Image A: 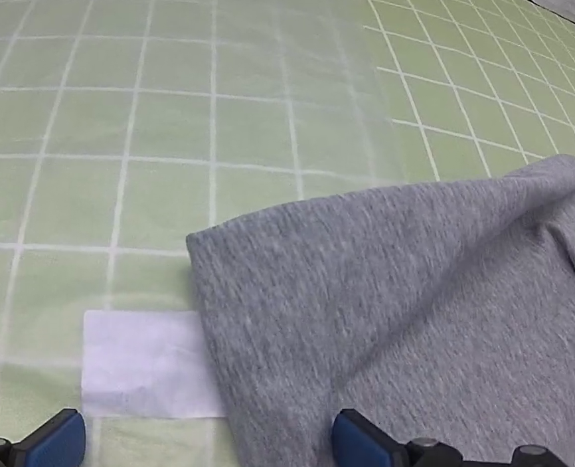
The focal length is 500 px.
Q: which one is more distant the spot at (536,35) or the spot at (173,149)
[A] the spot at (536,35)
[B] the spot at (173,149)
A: [A]
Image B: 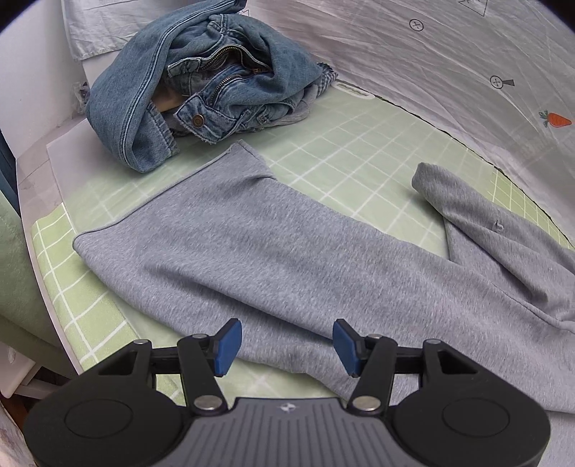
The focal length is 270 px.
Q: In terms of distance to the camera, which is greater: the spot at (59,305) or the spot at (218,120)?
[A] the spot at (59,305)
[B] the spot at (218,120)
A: [B]
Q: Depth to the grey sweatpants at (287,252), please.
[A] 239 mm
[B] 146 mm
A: [A]
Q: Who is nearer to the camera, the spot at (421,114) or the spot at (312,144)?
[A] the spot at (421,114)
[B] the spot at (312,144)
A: [B]
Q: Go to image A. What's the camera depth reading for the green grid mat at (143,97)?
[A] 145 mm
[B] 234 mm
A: [B]
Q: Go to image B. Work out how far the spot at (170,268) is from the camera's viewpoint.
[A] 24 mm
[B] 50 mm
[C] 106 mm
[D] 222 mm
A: [D]
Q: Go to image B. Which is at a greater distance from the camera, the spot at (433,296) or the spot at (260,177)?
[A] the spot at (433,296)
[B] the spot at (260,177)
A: [B]
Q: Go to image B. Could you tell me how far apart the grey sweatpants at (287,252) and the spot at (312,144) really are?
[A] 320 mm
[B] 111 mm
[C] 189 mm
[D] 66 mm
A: [C]
